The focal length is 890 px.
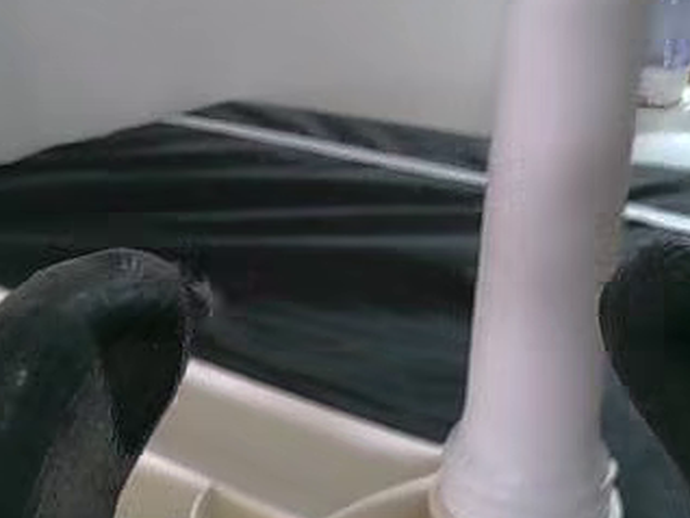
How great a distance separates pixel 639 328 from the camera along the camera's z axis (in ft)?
0.31

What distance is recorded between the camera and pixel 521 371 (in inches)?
9.30

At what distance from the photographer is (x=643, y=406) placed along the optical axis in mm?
97

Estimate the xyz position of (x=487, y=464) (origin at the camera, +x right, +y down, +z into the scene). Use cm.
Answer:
(3.9, 5.7, 24.8)

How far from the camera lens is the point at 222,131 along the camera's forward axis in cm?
78.3

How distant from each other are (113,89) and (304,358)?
17.17 inches

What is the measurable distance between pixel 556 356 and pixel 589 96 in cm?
6.8

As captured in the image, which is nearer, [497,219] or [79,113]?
[497,219]

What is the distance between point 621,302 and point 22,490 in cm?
6.6

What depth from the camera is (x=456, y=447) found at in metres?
0.26

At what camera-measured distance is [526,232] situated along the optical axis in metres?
0.23

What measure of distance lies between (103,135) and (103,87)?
0.04 meters

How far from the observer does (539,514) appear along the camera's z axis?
0.24 m

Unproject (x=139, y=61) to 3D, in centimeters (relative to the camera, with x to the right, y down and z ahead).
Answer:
(-17.9, -17.3, 76.4)

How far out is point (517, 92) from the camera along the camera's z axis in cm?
21.6

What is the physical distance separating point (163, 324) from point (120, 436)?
1.2cm

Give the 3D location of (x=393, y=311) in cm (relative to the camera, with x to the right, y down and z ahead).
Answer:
(2.4, 2.6, 44.7)

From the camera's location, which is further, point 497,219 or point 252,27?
point 252,27

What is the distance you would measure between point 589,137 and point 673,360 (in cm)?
12.9

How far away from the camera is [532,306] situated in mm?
229
